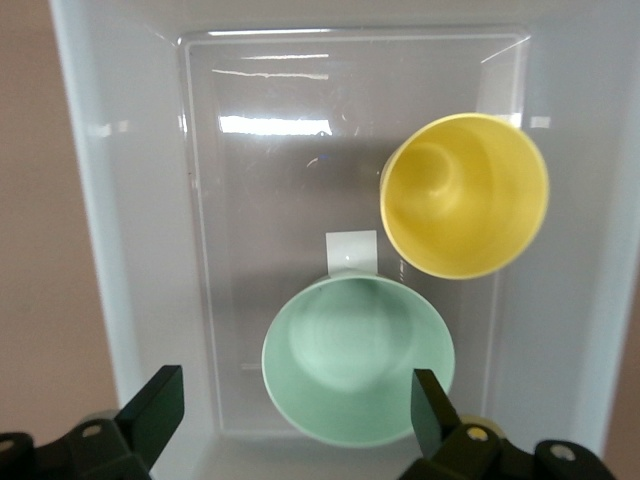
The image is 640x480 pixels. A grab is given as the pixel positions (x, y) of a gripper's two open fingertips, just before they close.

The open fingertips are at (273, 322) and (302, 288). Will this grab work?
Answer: No

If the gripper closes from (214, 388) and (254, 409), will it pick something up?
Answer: No

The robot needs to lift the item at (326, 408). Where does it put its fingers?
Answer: [[257, 312], [300, 336]]

